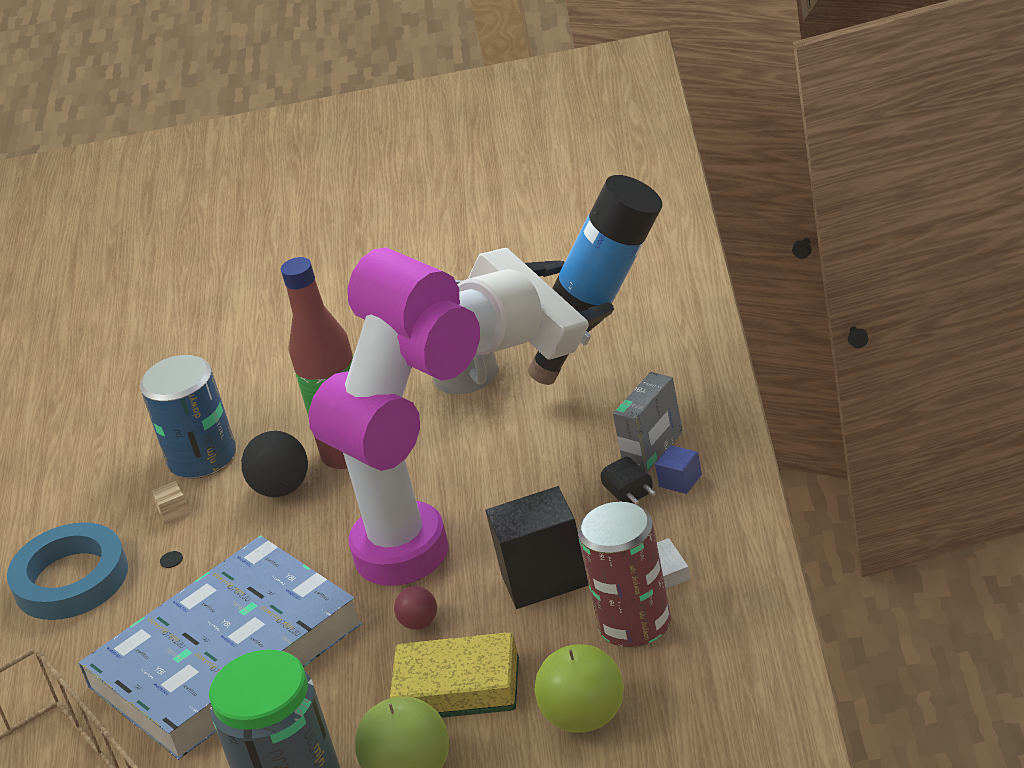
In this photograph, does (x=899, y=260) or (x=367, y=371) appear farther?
(x=899, y=260)

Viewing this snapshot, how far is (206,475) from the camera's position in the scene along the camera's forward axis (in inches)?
93.63

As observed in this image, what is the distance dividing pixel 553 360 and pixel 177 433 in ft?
1.271

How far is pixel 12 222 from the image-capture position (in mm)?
2870

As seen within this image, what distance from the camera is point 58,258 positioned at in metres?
2.781

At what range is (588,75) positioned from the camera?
289.8 cm

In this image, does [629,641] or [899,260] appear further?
[899,260]

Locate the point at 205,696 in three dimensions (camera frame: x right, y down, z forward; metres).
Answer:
(-0.274, 0.279, 2.070)

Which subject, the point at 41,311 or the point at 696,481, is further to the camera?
the point at 41,311

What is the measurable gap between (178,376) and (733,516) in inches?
22.95

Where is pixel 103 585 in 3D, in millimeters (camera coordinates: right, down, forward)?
(-396, 195, 2245)

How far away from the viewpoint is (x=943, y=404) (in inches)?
126.04

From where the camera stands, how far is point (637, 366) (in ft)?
7.869

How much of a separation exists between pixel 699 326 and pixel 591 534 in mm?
480

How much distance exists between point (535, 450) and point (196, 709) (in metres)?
0.458

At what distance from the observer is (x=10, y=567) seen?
228.4 centimetres

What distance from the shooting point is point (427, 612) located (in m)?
2.117
